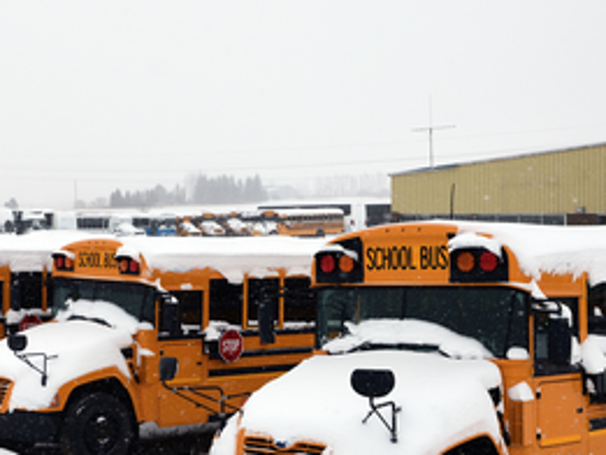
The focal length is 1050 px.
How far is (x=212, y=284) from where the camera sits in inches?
441

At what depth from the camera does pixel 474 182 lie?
35.6 metres

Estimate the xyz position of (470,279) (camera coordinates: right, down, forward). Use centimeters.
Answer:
(113, 36, 753)

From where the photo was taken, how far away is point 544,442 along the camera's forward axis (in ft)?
24.8

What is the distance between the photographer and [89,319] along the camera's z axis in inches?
444

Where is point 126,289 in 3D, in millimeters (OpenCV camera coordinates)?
(-1878, 658, 11133)

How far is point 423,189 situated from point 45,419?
97.3 ft

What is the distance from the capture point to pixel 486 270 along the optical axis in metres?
7.47

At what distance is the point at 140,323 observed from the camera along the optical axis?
35.8 ft

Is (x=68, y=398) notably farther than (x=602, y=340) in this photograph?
Yes

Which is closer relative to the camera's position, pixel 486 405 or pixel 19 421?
pixel 486 405

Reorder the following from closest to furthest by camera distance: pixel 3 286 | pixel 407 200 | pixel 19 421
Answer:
1. pixel 19 421
2. pixel 3 286
3. pixel 407 200

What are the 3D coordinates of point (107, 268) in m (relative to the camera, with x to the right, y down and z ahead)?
(-2.11, 0.44, 11.30)

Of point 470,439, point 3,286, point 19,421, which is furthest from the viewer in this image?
point 3,286

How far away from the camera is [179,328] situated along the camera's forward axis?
10778 millimetres

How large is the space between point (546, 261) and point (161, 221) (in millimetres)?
39423

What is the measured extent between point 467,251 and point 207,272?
4221mm

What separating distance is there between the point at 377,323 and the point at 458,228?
915 mm

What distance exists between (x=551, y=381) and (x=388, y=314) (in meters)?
1.19

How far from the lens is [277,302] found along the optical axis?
11.7 meters

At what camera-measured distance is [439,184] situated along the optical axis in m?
37.9

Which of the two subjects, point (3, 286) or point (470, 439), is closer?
point (470, 439)

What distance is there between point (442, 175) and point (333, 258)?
29.7 metres
